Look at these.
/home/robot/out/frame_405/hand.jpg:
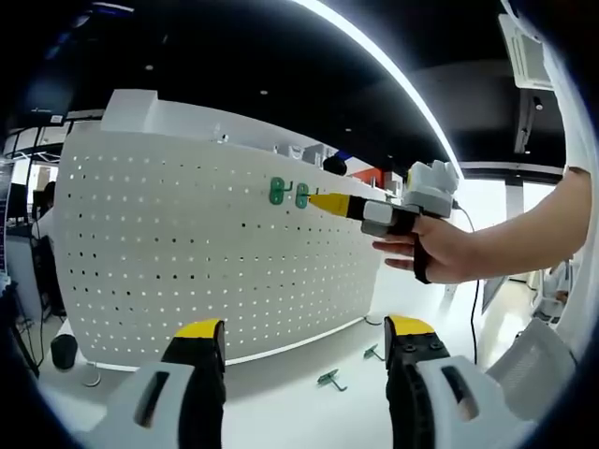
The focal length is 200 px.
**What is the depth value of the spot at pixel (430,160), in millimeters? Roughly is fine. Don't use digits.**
three thousand eight hundred ninety-six millimetres

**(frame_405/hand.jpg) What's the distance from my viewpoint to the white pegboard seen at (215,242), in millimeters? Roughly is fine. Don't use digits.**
two hundred sixty-five millimetres

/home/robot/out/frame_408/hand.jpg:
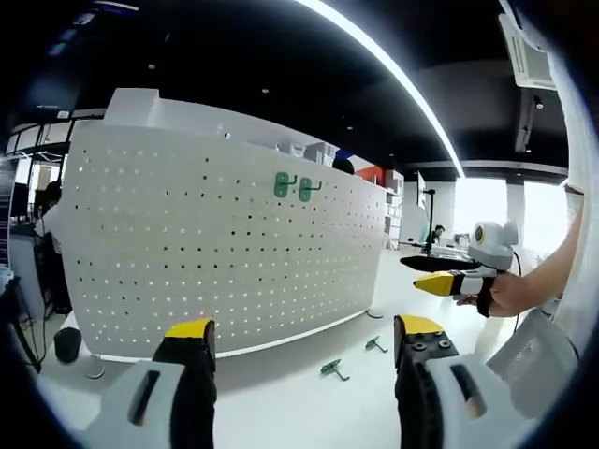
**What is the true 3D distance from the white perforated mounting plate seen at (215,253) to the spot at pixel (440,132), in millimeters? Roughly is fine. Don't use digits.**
three thousand four hundred seventy-three millimetres

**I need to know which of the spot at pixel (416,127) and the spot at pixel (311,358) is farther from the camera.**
the spot at pixel (416,127)

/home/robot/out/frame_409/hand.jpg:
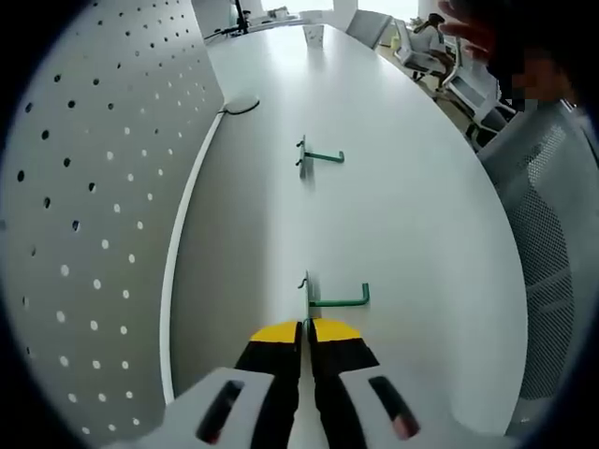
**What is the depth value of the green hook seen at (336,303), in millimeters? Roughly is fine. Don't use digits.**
one hundred twenty-five millimetres

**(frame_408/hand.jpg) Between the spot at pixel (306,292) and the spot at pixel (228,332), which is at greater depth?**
the spot at pixel (306,292)

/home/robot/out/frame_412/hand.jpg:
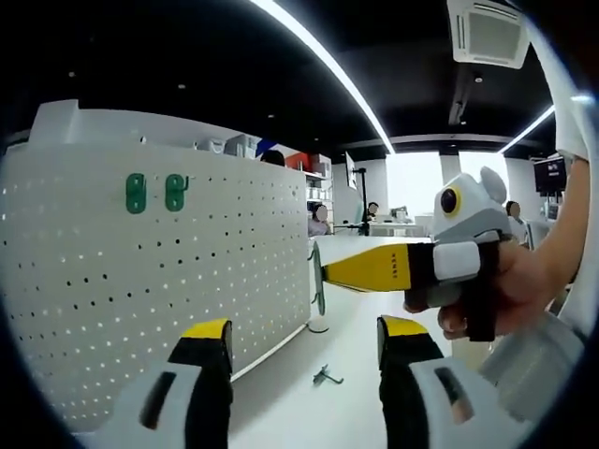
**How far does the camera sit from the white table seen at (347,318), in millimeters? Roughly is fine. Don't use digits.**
four hundred seventy-nine millimetres

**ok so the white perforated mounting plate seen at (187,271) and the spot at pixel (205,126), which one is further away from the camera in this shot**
the spot at pixel (205,126)

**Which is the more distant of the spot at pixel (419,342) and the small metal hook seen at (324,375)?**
the small metal hook seen at (324,375)

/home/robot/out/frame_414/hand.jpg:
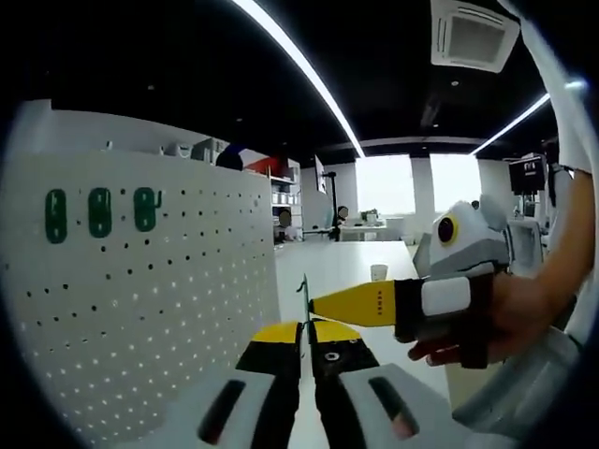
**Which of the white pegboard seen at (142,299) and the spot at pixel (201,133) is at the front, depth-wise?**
the white pegboard seen at (142,299)

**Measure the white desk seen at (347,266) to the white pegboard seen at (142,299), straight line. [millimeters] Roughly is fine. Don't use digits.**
nine hundred ninety-eight millimetres

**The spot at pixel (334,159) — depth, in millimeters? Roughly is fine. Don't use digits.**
five thousand two hundred ninety-five millimetres

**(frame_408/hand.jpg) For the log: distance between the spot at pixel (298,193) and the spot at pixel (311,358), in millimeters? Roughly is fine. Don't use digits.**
three hundred fifteen millimetres

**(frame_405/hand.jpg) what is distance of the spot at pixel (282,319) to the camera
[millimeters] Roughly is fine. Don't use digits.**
three hundred fifty-one millimetres

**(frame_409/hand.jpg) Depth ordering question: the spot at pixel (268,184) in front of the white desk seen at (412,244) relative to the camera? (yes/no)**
no

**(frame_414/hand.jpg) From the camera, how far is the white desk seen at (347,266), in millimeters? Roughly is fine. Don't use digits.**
one thousand forty-four millimetres

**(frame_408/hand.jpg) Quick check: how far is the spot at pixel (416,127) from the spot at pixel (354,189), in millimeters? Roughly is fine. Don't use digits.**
three thousand five hundred thirty-five millimetres

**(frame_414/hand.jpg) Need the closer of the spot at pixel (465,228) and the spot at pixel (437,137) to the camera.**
the spot at pixel (465,228)

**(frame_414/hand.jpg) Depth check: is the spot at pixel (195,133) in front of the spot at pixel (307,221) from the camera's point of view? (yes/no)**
yes

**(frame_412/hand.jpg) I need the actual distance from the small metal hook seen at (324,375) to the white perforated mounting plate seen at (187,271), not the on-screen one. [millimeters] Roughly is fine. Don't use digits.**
two hundred seventy-six millimetres

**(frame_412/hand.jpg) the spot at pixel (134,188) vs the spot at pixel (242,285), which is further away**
the spot at pixel (242,285)

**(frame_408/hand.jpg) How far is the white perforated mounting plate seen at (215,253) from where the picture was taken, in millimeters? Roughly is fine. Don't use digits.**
two hundred seventy-four millimetres

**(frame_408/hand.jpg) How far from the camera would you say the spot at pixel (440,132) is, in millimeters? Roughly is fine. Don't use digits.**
two thousand three hundred twelve millimetres

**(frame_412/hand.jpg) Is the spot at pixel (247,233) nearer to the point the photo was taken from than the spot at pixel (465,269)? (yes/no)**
no

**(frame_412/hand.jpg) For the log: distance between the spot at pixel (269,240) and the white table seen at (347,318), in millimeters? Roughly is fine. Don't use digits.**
three hundred seven millimetres

